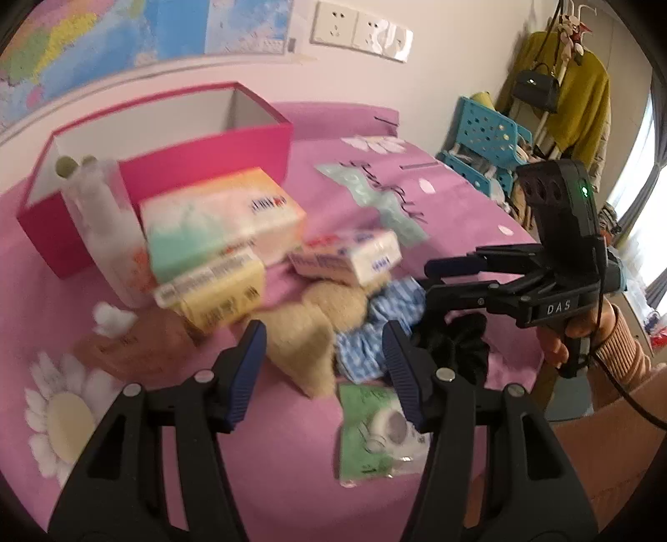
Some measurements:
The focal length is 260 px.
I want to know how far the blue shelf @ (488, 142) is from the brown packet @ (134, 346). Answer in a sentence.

They're about 927 millimeters apart.

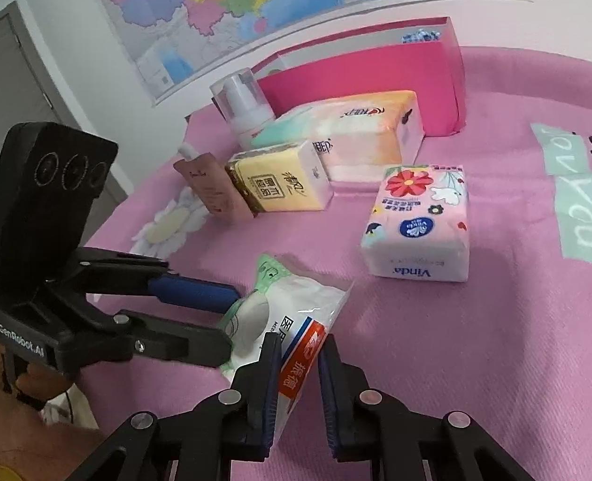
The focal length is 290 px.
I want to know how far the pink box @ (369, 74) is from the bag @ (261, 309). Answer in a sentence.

They're about 218 millimeters apart.

